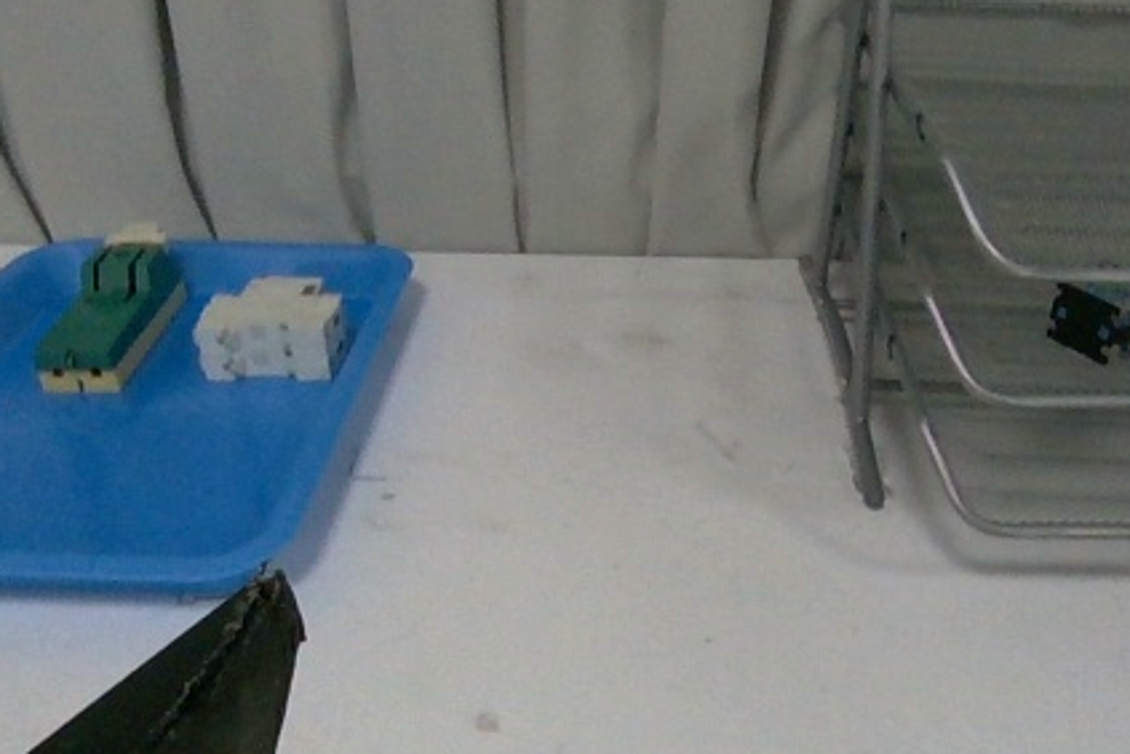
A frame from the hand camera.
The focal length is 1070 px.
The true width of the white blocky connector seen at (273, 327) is 3.3 in.
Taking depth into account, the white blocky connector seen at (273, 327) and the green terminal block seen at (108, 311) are 4.3 in apart.
